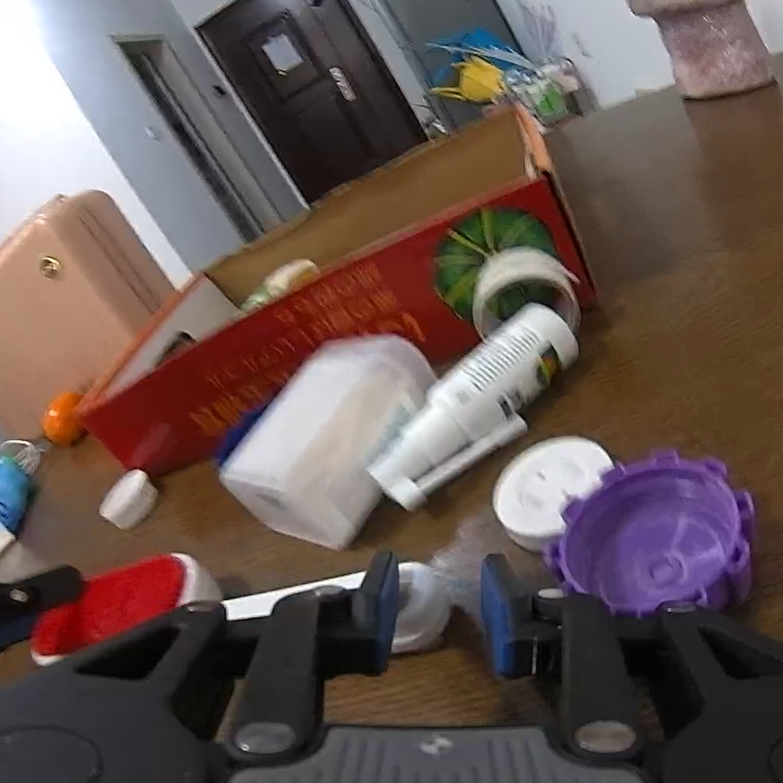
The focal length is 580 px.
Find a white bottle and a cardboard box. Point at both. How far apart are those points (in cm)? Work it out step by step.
White bottle: at (468, 419), depth ≈ 20.9 cm
Cardboard box: at (507, 198), depth ≈ 22.8 cm
Difference in the image plane ≈ 9.5 cm
Depth difference = 22.8 - 20.9 = 1.9 cm
Distance = √(difference in the image plane² + depth difference²) = √(9.5² + 1.9²) = 9.7 cm
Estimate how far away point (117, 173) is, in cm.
231.1
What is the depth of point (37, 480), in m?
0.563
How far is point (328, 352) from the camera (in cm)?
25.9
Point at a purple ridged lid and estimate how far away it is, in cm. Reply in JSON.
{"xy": [663, 531], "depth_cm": 14.0}
